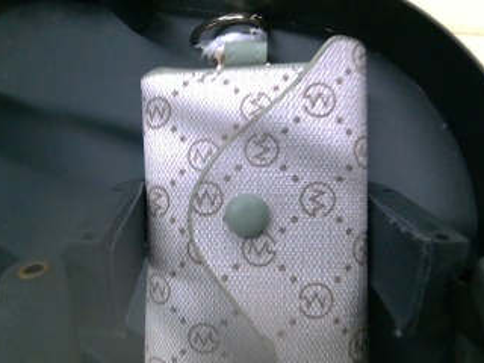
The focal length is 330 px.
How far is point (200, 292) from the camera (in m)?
0.082
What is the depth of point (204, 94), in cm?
8.2
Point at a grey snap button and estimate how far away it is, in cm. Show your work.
Position in the image: (247, 217)
Opposite edges: (231, 199), (262, 230)
Size in the image = √((262 - 231)² + (230 - 199)²) = 44 px
Real size ≈ 1.0 cm
Distance from the camera = focal length · real size / size in the image = 330 · 1.0 / 44 = 7.5 cm
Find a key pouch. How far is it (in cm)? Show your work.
Position in the image: (256, 129)
Opposite edges: (148, 201), (364, 199)
Size in the image = √((364 - 148)² + (201 - 199)²) = 216 px
Real size ≈ 5.4 cm
Distance from the camera = focal length · real size / size in the image = 330 · 5.4 / 216 = 8.3 cm
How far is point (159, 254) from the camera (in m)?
0.085
